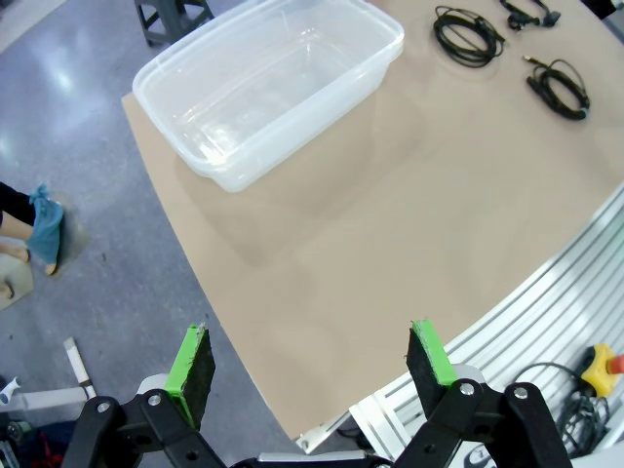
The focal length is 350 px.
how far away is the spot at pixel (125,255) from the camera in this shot 139.5 centimeters
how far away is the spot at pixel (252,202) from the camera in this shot 46.2 centimeters
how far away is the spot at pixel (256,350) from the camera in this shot 41.1 centimeters
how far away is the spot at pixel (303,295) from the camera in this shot 42.8 centimeters
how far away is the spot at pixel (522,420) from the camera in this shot 7.4 centimeters
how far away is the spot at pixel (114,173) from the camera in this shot 150.8 centimeters
